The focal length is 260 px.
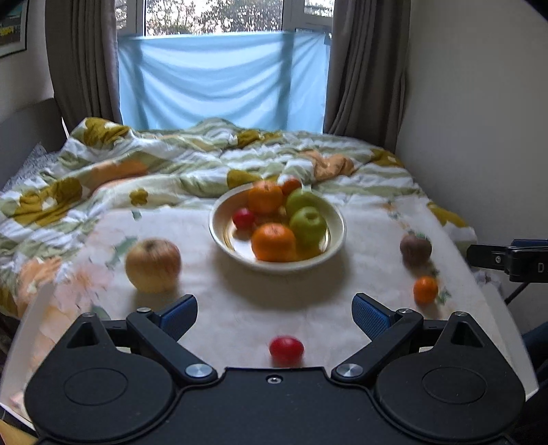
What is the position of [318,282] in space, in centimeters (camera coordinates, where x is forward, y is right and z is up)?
(32.6, 5.7, -5.6)

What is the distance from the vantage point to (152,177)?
77.7 centimetres

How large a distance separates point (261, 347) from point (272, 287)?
0.278 ft

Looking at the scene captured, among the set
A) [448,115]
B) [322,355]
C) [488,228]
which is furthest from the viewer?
[448,115]

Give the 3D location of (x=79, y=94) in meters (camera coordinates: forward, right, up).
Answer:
(0.993, -1.145, 0.849)

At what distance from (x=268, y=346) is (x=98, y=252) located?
11.69 inches

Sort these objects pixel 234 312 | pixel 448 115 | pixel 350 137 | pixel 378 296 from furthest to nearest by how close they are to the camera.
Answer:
pixel 350 137 > pixel 448 115 > pixel 378 296 > pixel 234 312

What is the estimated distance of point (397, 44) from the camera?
3.200 ft

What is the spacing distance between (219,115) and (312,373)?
1.620m

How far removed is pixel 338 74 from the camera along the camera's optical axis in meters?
1.178

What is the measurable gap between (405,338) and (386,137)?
1538 millimetres

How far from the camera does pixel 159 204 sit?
0.740m

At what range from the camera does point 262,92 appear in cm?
136.4

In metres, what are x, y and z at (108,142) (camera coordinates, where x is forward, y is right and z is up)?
(0.862, -0.706, 0.411)

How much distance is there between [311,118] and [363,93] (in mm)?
391

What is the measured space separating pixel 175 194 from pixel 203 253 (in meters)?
0.493

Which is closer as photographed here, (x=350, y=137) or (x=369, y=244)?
(x=369, y=244)

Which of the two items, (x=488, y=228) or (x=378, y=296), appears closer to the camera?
(x=378, y=296)

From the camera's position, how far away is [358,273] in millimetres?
339

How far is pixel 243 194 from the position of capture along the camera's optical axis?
420 millimetres

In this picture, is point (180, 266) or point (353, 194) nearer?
point (180, 266)

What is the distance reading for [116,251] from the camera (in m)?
0.342

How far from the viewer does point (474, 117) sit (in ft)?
2.212
